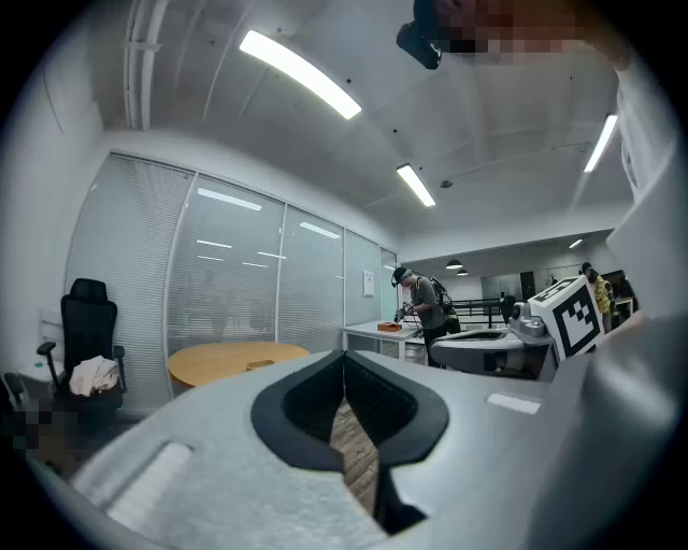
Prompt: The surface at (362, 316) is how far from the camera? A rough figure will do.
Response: 2.9 m

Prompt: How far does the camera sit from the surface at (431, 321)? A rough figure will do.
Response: 1.9 m

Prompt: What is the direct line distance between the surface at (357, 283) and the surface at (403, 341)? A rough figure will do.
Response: 1.4 m

